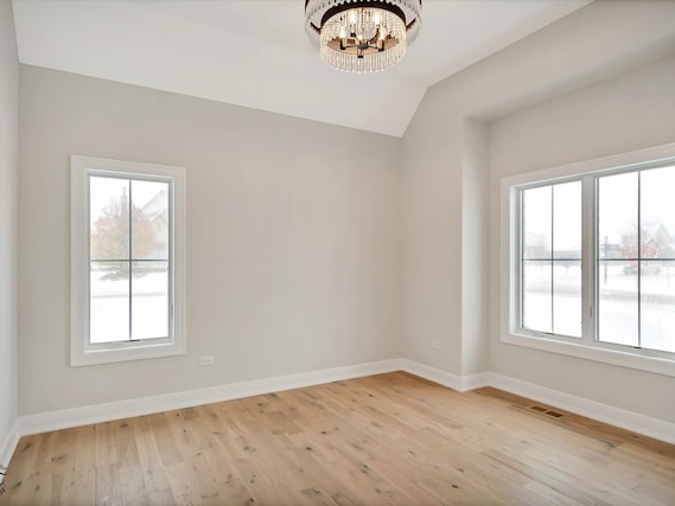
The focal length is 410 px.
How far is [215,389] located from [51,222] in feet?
6.59

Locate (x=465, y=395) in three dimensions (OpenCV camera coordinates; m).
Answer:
(1.28, 1.42, 4.08)

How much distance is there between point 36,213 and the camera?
3162 millimetres

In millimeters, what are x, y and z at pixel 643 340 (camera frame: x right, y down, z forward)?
(2437, 699, 3253)

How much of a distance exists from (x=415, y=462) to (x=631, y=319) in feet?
7.05

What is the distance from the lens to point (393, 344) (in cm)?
503

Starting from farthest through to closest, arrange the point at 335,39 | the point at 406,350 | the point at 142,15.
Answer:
the point at 406,350 → the point at 142,15 → the point at 335,39

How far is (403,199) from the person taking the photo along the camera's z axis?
508 centimetres

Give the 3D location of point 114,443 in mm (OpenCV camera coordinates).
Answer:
(-1636, 1401, 2979)

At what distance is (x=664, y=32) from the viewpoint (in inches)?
108

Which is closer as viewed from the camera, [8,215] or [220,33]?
[8,215]

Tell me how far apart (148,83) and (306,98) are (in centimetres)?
149

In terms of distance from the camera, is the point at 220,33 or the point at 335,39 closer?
the point at 335,39

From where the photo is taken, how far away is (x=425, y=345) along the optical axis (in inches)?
186

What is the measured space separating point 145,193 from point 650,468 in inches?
170

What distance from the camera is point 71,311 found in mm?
3266

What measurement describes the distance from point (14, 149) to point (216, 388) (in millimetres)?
2551

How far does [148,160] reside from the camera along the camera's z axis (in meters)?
3.59

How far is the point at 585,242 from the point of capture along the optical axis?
3.63 meters

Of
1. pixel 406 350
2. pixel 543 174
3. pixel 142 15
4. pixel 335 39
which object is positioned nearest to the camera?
pixel 335 39

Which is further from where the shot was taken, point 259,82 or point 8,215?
point 259,82

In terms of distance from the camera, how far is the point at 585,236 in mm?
3631

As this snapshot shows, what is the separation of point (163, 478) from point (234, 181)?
2.57 m
